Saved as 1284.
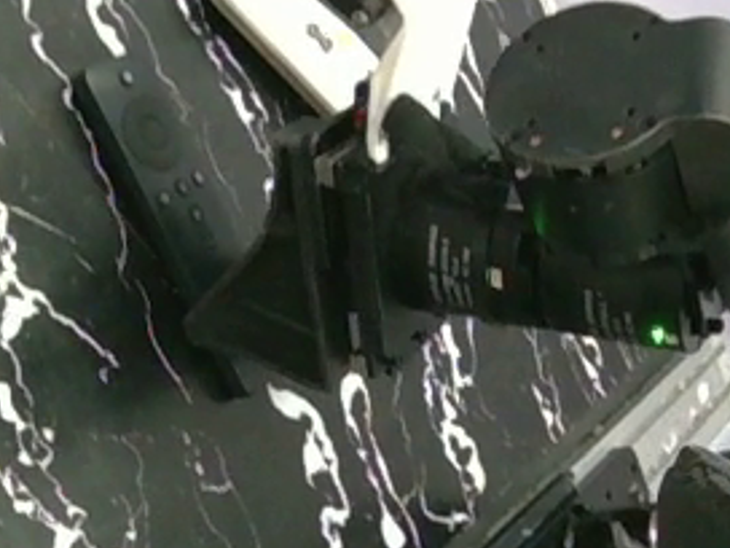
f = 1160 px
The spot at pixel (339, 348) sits 42.9 centimeters from the camera.
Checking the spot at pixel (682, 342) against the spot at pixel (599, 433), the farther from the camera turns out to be the spot at pixel (599, 433).
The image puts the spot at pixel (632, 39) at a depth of 32.2 centimeters.
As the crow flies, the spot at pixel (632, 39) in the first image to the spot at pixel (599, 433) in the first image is 44.4 centimeters.
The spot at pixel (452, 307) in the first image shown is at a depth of 40.8 centimeters.
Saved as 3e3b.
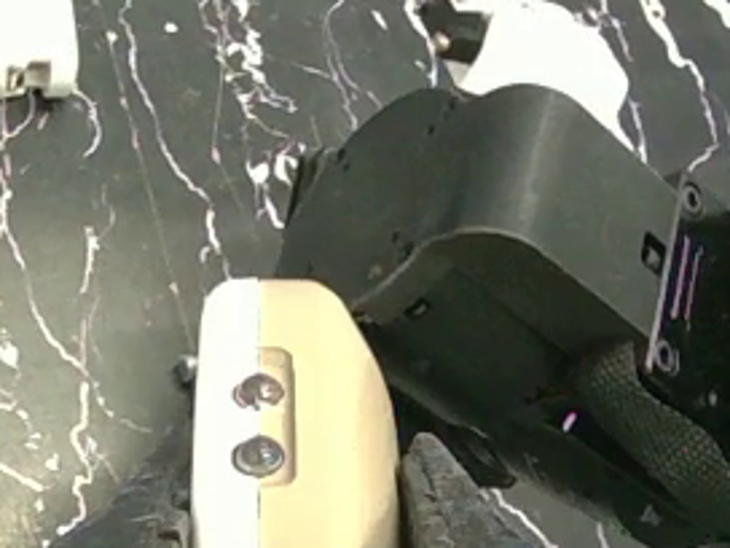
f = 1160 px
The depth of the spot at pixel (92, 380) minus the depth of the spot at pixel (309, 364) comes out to 29.9 centimeters.
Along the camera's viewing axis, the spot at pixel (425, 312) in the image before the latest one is 42.9 centimeters out.
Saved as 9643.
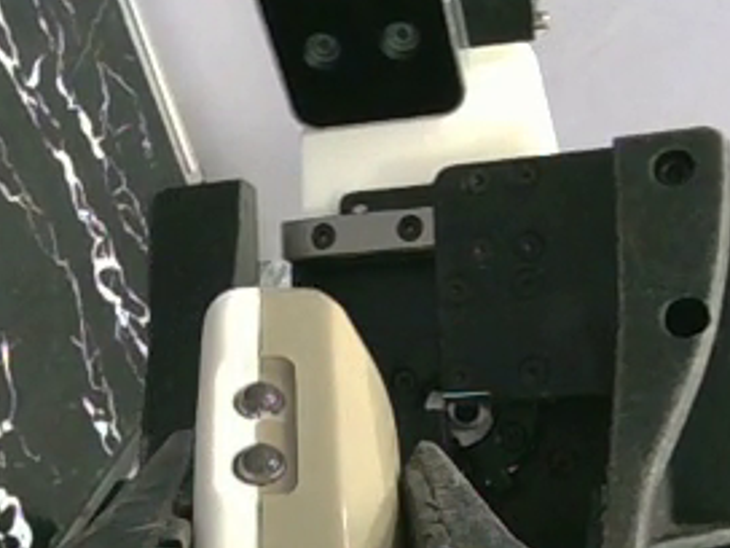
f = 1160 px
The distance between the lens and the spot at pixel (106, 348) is 62.0 centimeters.
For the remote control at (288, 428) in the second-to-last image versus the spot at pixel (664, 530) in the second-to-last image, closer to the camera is the remote control at (288, 428) in the second-to-last image.
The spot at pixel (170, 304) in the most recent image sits 23.7 centimeters from the camera.
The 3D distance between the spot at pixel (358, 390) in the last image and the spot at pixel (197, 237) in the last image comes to 13.0 centimeters.
